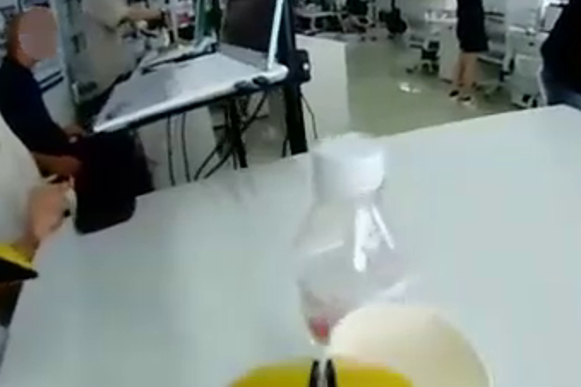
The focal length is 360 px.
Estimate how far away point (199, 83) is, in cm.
46.4
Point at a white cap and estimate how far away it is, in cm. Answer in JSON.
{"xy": [350, 165], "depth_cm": 14.8}
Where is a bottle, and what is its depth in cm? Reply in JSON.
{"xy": [350, 267], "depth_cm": 16.5}
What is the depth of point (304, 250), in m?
0.184
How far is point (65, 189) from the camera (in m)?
0.464
